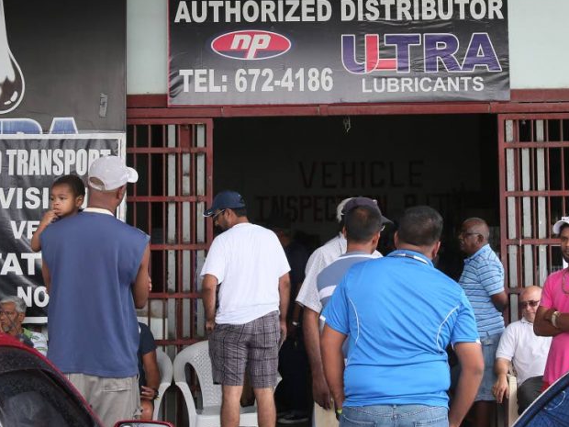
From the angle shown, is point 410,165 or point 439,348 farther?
point 410,165

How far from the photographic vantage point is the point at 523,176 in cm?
643

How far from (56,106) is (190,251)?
1.37 metres

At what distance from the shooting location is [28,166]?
6.46 m

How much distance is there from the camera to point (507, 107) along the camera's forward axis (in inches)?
248

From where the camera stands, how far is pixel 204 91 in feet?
21.1

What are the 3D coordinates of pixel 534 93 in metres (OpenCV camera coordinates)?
(1.76, -0.85, 6.31)

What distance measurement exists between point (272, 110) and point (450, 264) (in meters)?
3.20

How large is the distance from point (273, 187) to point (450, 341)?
9.02 meters

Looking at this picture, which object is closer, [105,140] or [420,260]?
[420,260]

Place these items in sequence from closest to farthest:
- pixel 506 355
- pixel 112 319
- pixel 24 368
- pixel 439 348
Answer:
pixel 24 368
pixel 439 348
pixel 112 319
pixel 506 355

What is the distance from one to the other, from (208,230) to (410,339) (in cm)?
342

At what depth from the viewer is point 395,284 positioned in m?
3.35

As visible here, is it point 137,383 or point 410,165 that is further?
point 410,165

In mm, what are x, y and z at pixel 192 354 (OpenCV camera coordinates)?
(-619, 953, 6269)

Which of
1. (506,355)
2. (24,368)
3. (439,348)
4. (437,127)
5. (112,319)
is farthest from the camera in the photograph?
(437,127)

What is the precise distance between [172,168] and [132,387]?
264 cm

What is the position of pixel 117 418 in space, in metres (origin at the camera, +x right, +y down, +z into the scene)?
(-0.74, 0.91, 4.17)

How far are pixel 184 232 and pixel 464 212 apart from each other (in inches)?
247

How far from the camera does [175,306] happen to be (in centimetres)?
659

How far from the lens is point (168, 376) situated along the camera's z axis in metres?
6.25

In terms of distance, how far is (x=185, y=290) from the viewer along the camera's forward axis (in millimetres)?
6600

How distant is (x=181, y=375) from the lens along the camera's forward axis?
6260mm
